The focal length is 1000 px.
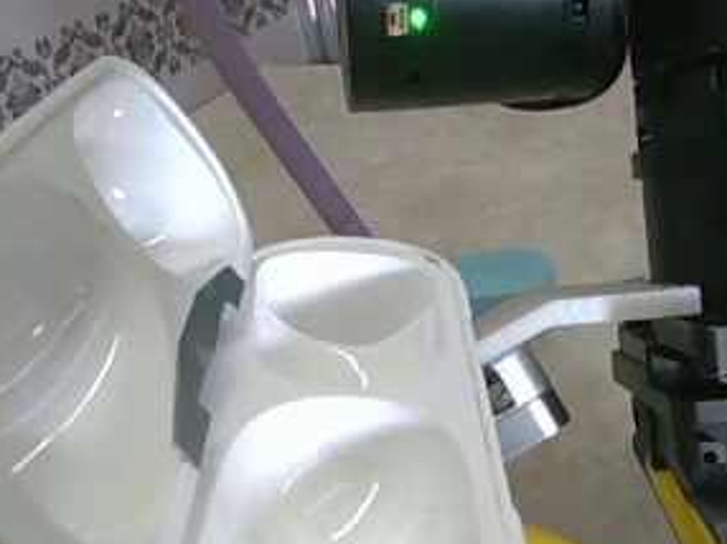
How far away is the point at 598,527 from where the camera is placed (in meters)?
0.335

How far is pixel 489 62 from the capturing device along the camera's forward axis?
0.219m

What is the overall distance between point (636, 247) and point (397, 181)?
0.169 metres

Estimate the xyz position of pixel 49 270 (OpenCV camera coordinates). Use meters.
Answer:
(-0.021, 0.000, 0.067)

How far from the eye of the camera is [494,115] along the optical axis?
0.680 m

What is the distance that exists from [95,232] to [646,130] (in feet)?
0.615

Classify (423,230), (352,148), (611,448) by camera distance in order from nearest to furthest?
1. (611,448)
2. (423,230)
3. (352,148)

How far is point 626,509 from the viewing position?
0.340 meters

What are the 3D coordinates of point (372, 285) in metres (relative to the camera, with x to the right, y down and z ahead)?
(0.001, 0.001, 0.093)

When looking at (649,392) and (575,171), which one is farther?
(575,171)

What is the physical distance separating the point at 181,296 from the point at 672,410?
0.518ft

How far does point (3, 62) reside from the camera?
64.6cm

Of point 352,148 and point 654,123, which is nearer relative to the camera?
point 654,123

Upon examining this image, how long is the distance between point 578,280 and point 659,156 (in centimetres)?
24.6

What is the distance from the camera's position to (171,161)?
0.292ft

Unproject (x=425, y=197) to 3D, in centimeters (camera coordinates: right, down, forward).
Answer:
(3.6, -4.4, 58.5)

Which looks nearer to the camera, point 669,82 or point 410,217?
point 669,82

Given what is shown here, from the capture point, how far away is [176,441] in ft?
0.217

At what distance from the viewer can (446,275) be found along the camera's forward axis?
0.092 meters

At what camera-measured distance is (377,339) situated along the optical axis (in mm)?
89

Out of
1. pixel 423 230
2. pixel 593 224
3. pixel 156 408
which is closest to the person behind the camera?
pixel 156 408

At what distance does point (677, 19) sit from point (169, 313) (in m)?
0.177

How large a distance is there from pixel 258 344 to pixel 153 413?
1.5 cm
